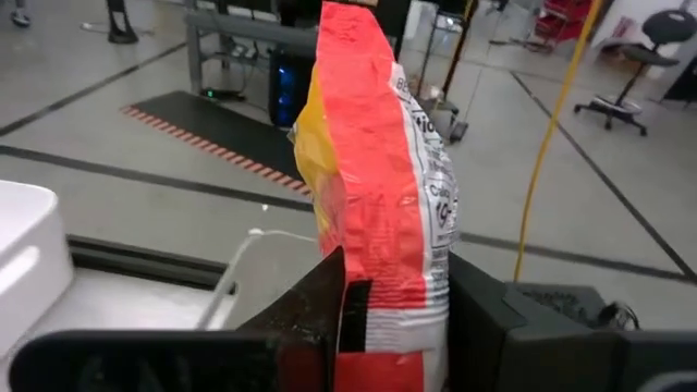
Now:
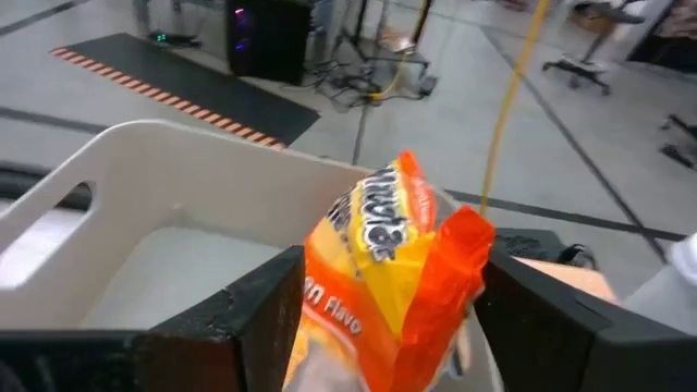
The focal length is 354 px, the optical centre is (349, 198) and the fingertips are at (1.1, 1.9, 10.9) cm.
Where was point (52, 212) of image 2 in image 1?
[187, 289]
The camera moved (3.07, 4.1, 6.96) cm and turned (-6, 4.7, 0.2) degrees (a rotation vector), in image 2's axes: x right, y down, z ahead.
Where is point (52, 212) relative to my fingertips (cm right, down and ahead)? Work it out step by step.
In image 1: (187, 289)
Lens distortion: small
Corrected for the turn = (187, 289) rotated by (6, -4.7, -0.2) degrees = (155, 254)
Shift in x = 155 - 52 = 103 px
Pixels from centre = 155 - 349 = -194 px
Depth = (focal length * move right - pixels from centre * move ahead) / shift = (354 * 3.07 - (-194) * 6.96) / 103 = (1086.78 - (-1350.24)) / 103 = 2437.02 / 103 = 23.7 cm
Right of the camera ≈ -20.2 cm
Down from the camera ≈ 1.0 cm
Offset = (right, down, depth) - fingertips = (-20.2, 1.0, 23.7) - (1.1, 1.9, 10.9) = (-21.3, -0.9, 12.8) cm
Would closing now pinch that exact spot? no
